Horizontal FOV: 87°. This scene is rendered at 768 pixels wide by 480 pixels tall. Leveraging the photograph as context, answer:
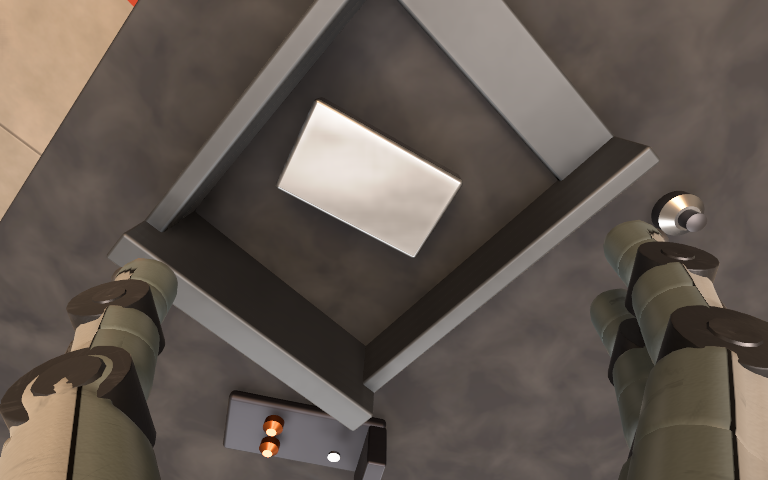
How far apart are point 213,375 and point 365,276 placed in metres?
0.153

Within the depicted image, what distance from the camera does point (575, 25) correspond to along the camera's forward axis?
8.88 inches

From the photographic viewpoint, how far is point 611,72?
0.235 metres

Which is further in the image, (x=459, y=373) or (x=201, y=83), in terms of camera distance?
(x=459, y=373)

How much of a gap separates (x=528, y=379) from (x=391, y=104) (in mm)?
235

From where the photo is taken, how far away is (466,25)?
22.1 cm

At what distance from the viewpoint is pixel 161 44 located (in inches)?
9.14

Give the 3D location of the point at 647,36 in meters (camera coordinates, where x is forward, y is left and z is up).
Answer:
(0.227, -0.148, 0.114)

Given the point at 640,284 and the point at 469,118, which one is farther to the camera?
the point at 469,118

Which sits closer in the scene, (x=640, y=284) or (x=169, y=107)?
(x=640, y=284)

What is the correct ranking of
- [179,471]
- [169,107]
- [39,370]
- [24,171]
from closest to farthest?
[39,370], [169,107], [179,471], [24,171]

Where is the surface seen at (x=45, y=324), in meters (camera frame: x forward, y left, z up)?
(0.308, 0.257, -0.064)

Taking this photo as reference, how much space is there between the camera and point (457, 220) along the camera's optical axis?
27.1 cm

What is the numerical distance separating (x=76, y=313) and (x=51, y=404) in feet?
0.117

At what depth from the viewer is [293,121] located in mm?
248

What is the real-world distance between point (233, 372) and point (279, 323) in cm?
10.4

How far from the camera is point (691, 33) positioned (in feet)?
0.742

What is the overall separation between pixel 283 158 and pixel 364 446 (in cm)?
23.4

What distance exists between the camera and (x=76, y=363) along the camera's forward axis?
0.077 m

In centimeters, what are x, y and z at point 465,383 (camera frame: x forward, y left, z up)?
(32.4, -6.5, -11.5)

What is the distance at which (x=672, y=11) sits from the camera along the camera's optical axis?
0.729 feet

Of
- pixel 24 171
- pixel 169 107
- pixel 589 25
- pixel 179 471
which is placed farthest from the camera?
pixel 24 171

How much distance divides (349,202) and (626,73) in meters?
0.178
